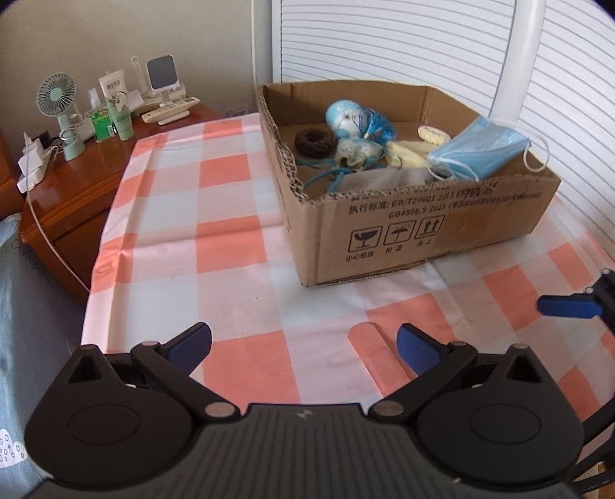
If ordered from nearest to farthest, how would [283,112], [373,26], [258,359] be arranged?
[258,359] → [283,112] → [373,26]

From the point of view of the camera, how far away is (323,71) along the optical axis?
2.230 feet

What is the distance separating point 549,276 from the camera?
0.20 meters

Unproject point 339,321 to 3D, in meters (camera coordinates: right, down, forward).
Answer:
(0.023, 0.042, 0.184)

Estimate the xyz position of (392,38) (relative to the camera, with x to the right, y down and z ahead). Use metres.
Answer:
(0.191, -0.479, 0.467)

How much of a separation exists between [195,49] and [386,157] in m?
0.77

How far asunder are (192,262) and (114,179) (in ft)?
1.10

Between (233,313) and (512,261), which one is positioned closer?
(233,313)

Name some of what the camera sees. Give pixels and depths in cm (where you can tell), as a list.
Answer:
- blue face mask (477, 150): 20.5 cm
- wooden cabinet (92, 180): 39.3 cm
- pink-and-white checked cloth (215, 245): 22.2 cm
- small green fan (57, 96)
- cardboard box (415, 230): 17.5 cm
- brown hair tie (313, 142)

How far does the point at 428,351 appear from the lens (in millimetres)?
103

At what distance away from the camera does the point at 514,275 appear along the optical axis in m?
0.21

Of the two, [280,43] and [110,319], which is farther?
[280,43]

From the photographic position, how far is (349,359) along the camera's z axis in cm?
16.7

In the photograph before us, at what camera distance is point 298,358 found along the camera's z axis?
0.550 feet

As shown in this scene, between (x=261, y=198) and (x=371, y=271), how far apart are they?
127mm

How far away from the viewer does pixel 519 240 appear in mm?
234

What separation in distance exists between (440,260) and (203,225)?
0.20 metres

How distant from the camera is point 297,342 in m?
0.17
